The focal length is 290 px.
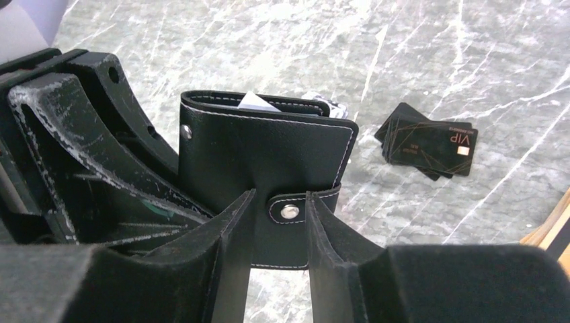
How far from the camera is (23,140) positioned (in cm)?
10.2

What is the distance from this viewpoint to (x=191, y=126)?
126 mm

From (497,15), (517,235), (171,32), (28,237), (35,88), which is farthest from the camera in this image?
(171,32)

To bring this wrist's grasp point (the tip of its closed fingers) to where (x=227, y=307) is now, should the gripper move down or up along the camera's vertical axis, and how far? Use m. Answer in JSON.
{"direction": "down", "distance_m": 0.023}

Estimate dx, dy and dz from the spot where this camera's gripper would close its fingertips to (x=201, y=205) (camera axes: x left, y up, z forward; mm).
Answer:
(40, -5, 2)

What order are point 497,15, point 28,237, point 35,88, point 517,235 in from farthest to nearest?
point 497,15 → point 517,235 → point 28,237 → point 35,88

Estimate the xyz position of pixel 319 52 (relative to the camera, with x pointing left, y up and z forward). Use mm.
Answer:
(-38, 139, 377)

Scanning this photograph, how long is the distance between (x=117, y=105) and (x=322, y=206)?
0.102m

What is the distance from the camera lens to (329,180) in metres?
0.153

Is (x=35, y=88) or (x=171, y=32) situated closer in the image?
(x=35, y=88)

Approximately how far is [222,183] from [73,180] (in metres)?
0.062

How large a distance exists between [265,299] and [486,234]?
26.6 centimetres

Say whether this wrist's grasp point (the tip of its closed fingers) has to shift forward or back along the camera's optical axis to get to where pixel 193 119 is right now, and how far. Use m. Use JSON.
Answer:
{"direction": "back", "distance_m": 0.025}

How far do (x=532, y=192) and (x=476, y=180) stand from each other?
5.6 centimetres

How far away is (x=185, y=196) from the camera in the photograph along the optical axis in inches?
5.76

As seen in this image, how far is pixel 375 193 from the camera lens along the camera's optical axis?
0.345m

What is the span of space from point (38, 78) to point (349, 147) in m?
0.128

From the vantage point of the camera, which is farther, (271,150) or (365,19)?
(365,19)

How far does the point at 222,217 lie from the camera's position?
105 millimetres

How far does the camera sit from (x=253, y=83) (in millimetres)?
392

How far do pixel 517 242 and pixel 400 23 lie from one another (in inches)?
11.14

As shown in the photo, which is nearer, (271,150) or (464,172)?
(271,150)

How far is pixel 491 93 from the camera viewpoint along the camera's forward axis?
12.98 inches

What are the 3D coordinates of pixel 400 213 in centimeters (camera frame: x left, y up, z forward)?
(-12.7, -6.2, 33.7)

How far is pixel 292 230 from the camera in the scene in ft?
0.546

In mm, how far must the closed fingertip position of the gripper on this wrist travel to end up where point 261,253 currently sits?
46

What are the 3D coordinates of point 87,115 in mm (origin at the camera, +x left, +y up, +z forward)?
(80, 18, 113)
